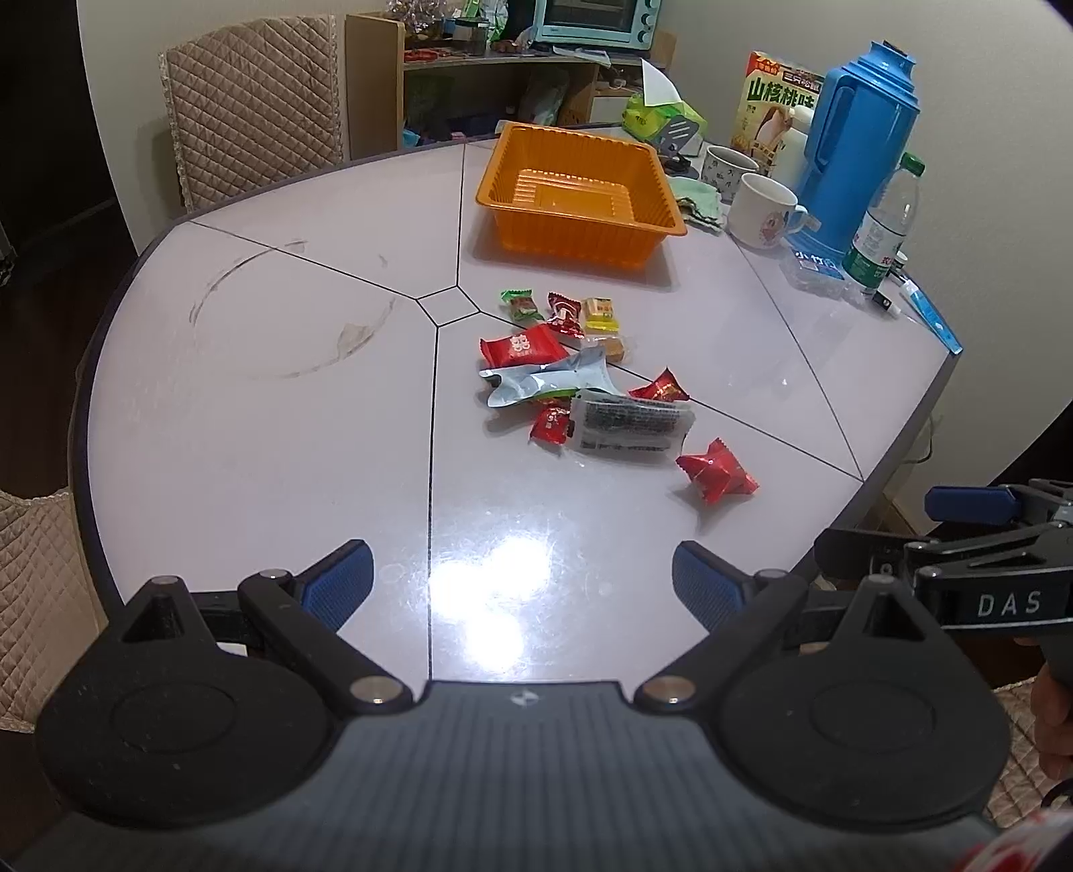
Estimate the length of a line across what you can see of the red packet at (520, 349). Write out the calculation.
Actual span ≈ 6.1 cm
Edge pixels: (485, 359), (556, 340)
Span in pixels = sqrt((556 - 485)^2 + (359 - 340)^2) = 73 px
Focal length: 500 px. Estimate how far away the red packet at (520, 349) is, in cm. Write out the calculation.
Depth = focal length * actual span / span in pixels = 500 * 6.1 / 73 = 41.8 cm
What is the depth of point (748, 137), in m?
0.708
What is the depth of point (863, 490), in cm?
37.8
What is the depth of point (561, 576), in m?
0.311
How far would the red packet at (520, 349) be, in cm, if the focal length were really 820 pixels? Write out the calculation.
Depth = focal length * actual span / span in pixels = 820 * 6.1 / 73 = 68.5 cm
